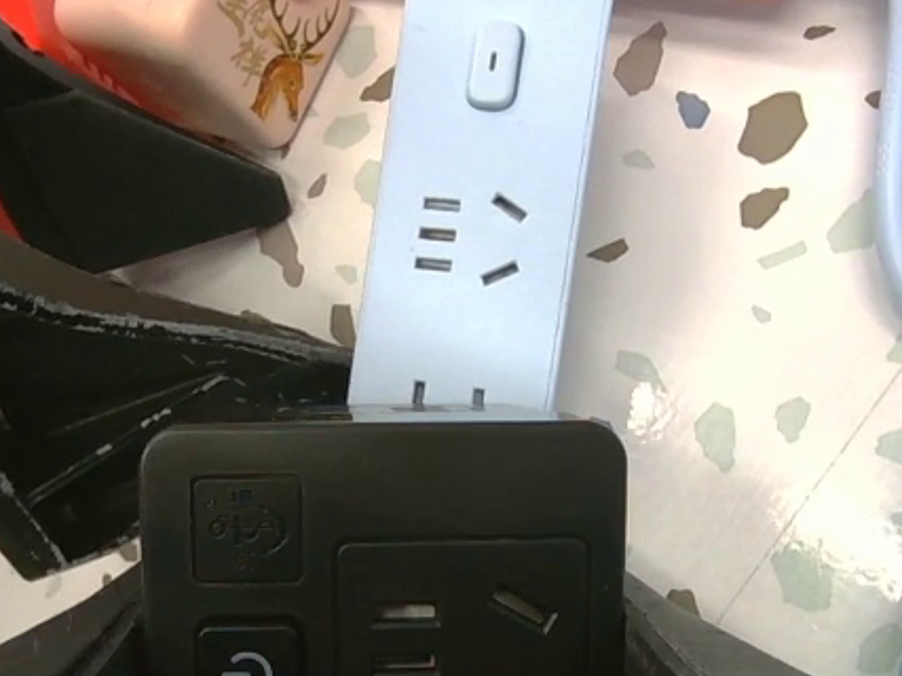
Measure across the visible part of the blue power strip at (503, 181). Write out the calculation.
True size: about 4.3 cm
Opposite edges: (382, 164), (583, 193)
Size in the image = sqrt((583 - 382)^2 + (193 - 164)^2) = 203 px
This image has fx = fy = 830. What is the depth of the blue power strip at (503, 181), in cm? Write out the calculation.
Depth = focal length * true size / size in the image = 830 * 4.3 / 203 = 17.6 cm
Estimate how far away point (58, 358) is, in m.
0.158
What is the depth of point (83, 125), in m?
0.218
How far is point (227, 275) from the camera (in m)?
0.263
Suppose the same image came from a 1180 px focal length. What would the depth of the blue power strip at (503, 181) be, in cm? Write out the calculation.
Depth = focal length * true size / size in the image = 1180 * 4.3 / 203 = 25.0 cm
